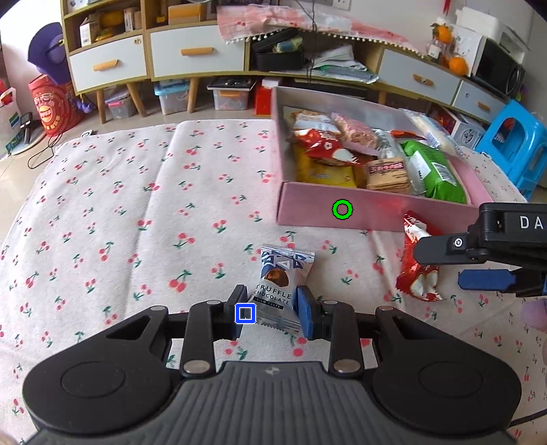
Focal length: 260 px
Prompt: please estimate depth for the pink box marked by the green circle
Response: About 7.5 inches.

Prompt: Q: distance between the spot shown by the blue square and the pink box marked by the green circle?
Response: About 4.2 inches.

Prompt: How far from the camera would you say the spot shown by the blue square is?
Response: About 5.4 inches.

